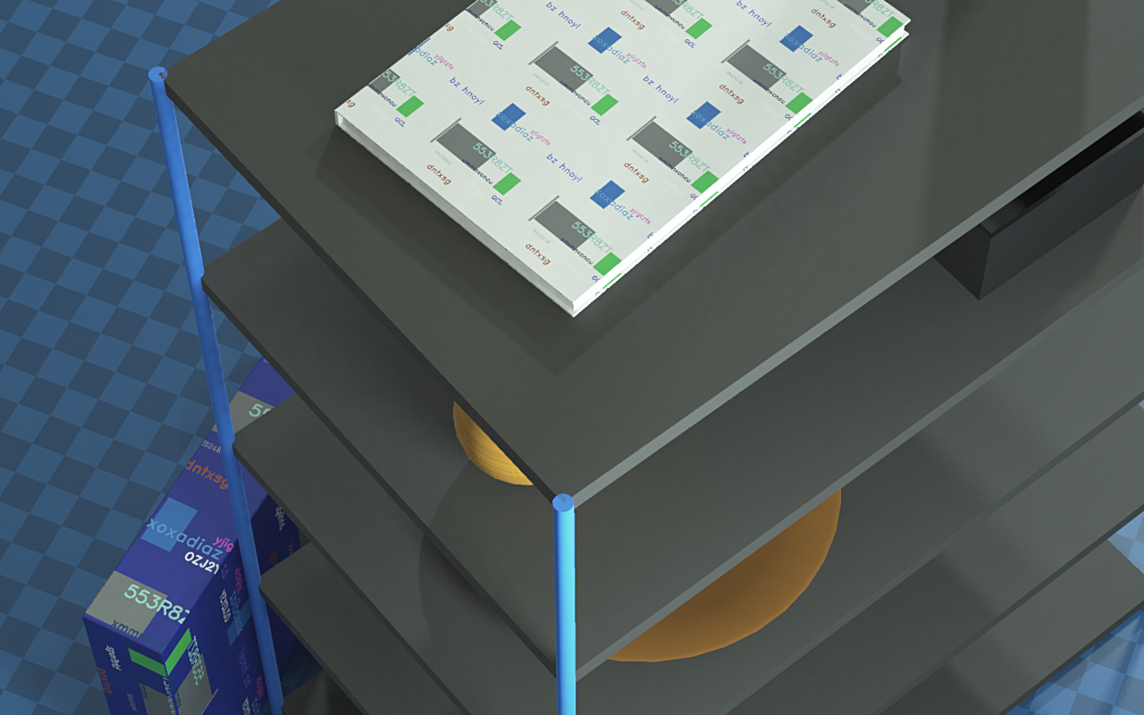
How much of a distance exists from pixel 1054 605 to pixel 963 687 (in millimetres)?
84

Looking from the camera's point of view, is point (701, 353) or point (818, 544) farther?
point (818, 544)

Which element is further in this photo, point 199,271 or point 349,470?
point 349,470

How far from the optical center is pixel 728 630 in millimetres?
1530

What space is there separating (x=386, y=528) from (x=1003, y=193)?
0.422 m

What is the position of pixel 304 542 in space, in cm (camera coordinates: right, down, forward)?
(-16.2, 11.2, 183.0)

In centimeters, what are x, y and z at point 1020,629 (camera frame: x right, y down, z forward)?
(28.1, 17.1, 190.0)

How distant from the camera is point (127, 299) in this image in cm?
205.4

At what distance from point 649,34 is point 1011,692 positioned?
672 mm

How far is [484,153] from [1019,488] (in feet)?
1.395

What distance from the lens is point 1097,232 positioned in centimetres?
149.7

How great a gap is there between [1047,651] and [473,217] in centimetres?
72.4

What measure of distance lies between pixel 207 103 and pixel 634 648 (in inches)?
14.50

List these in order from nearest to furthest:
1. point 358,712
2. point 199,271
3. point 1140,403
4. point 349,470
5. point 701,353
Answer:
point 701,353
point 199,271
point 349,470
point 358,712
point 1140,403

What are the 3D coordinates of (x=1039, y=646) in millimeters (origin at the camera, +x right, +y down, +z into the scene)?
(292, 181, 1893)

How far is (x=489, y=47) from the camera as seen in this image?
4.433ft

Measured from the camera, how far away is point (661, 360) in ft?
4.173

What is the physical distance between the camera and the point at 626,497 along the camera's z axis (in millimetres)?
1415

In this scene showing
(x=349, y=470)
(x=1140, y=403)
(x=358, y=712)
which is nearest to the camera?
(x=349, y=470)

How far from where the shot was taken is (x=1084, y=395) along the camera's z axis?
1.628m

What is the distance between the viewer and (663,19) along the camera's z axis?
1360 millimetres

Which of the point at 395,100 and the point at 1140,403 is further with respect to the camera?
the point at 1140,403

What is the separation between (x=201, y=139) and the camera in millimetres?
2129
